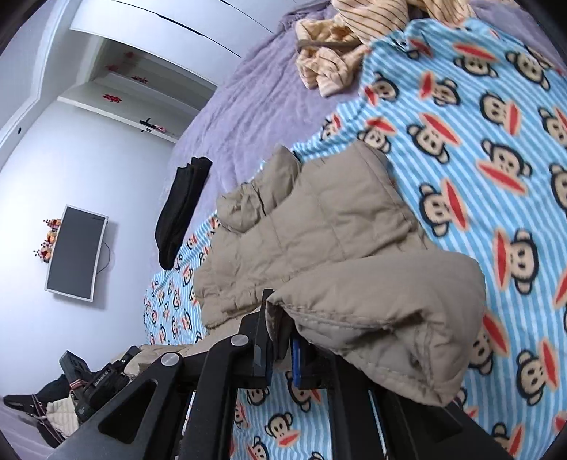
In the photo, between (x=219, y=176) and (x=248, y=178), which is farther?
(x=219, y=176)

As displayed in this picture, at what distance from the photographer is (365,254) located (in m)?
0.286

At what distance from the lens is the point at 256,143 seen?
65.9 centimetres

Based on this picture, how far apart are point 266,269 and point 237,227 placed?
15.2cm

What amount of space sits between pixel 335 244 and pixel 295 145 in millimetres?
304

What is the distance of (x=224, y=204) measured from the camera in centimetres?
54.0

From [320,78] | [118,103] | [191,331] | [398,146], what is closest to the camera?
[398,146]

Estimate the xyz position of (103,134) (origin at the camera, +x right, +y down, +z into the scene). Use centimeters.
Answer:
(-186.1, -102.5, 161.7)

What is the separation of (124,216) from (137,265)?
0.476 m

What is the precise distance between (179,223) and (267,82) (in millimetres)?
664

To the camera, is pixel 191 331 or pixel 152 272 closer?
pixel 191 331

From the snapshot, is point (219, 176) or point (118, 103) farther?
point (118, 103)

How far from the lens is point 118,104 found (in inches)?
68.38

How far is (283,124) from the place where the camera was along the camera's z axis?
59.6cm

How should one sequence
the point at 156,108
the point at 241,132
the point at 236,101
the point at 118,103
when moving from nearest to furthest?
the point at 241,132, the point at 236,101, the point at 118,103, the point at 156,108

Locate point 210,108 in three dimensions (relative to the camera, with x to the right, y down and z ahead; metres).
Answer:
(-0.434, -0.743, 1.166)

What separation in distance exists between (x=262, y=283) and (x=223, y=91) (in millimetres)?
1171

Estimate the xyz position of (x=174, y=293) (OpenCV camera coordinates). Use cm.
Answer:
(-41.0, 23.7, 75.1)

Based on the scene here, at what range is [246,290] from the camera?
0.422m

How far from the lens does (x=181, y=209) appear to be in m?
0.824

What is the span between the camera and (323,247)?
328 millimetres

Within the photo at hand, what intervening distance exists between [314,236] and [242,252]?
177 mm

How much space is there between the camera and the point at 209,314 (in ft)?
1.639
